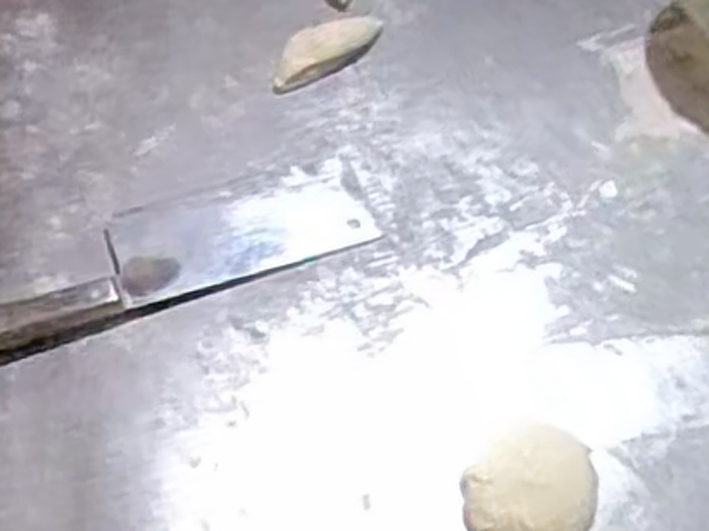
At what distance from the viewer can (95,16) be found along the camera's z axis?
2.760ft

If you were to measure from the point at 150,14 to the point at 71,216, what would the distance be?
21.2 cm

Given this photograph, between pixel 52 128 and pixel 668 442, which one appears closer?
pixel 668 442

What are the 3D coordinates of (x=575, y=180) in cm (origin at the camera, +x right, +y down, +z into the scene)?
(15.1, -5.8, 73.3)

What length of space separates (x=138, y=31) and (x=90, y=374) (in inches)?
12.46

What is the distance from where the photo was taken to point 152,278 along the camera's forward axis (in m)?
0.683

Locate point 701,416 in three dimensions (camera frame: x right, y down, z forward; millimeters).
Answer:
(200, 87, 624)

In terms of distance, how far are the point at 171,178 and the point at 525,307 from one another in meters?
0.261

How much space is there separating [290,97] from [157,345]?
22.4 cm

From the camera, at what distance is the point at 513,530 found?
0.581 m

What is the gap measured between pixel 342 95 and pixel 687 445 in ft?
1.121

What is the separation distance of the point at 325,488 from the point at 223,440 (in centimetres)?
7.0

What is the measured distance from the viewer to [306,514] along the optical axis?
587 millimetres

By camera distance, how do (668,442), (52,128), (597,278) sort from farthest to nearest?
(52,128) → (597,278) → (668,442)

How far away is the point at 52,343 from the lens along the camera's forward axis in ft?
2.161

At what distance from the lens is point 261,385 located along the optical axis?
0.643m

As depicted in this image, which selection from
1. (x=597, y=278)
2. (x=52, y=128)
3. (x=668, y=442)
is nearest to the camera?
(x=668, y=442)

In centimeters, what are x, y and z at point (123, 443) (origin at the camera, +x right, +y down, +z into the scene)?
(-13.9, 10.7, 62.3)

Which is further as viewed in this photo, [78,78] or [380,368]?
[78,78]

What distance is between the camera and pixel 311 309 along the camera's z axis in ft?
2.212

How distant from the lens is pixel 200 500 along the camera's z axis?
23.45 inches

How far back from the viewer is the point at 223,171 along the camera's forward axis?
29.05 inches
